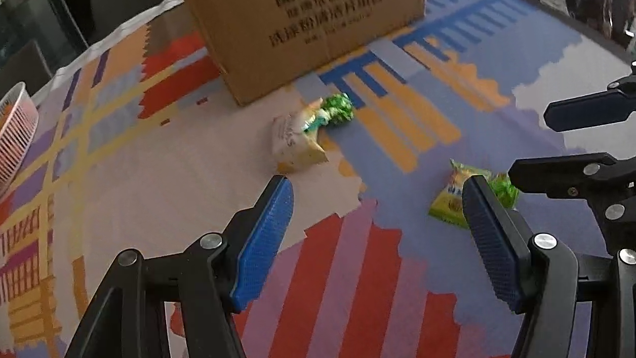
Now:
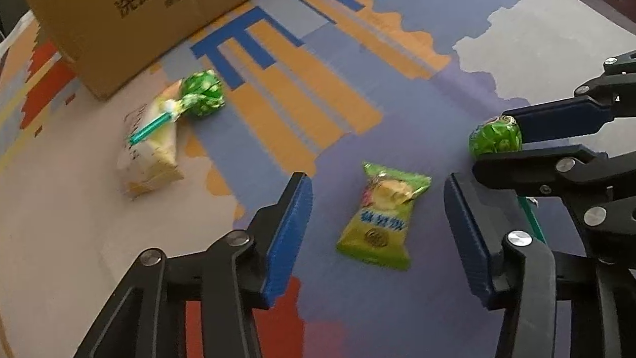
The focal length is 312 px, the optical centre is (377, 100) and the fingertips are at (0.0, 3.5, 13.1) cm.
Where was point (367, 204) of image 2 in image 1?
[452, 182]
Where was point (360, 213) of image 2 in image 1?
[447, 188]
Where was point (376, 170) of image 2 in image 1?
[458, 163]
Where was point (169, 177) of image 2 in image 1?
[314, 160]
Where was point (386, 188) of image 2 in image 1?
[464, 174]
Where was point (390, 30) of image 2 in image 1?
[468, 77]
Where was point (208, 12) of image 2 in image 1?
[333, 52]
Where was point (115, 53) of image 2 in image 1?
[261, 72]
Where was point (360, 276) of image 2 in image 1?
[441, 231]
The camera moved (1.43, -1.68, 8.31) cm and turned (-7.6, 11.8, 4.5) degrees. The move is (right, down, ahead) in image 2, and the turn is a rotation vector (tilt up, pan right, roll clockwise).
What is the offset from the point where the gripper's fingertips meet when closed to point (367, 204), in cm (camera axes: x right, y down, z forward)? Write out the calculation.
Match in image 1: (452, 182)
Lens distortion: small
Corrected for the turn = (452, 182) rotated by (7.6, -11.8, -4.5) degrees = (390, 134)
Shift in y = 134 - 204 = -70 px
Pixels from centre = 134 - 100 = 34 px
Depth = (focal length × move down - pixels from centre × move ahead) / shift = (312 × (-1.68) - 34 × 8.31) / (-70) = (-524.16 - 282.54) / (-70) = -806.7 / (-70) = 11.5 cm
Right of the camera ≈ -0.4 cm
Down from the camera ≈ 4.0 cm
Offset = (right, down, depth) - fingertips = (-0.4, 4.0, 11.5) - (0.0, 3.5, 13.1) = (-0.4, 0.5, -1.6) cm
Between the fingers? yes
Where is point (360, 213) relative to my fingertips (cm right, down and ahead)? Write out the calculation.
Match in image 1: (447, 188)
Lens distortion: small
Corrected for the turn = (447, 188) rotated by (7.6, -11.8, -4.5) degrees = (385, 140)
Shift in y = 140 - 213 = -73 px
Pixels from centre = 140 - 100 = 40 px
Depth = (focal length × move down - pixels from centre × move ahead) / shift = (312 × (-1.68) - 40 × 8.31) / (-73) = (-524.16 - 332.4) / (-73) = -856.56 / (-73) = 11.7 cm
Right of the camera ≈ -0.7 cm
Down from the camera ≈ 4.5 cm
Offset = (right, down, depth) - fingertips = (-0.7, 4.5, 11.7) - (0.0, 3.5, 13.1) = (-0.7, 1.0, -1.4) cm
Between the fingers? yes
